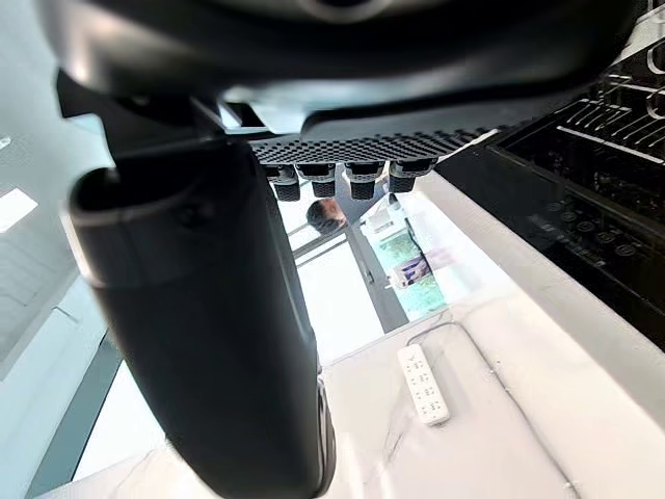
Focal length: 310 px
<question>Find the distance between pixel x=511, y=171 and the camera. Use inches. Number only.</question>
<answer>19.7</answer>
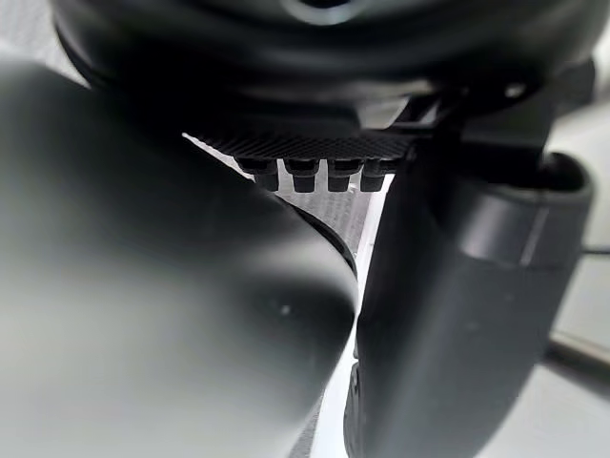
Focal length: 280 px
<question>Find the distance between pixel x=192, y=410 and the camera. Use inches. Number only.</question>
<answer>2.2</answer>
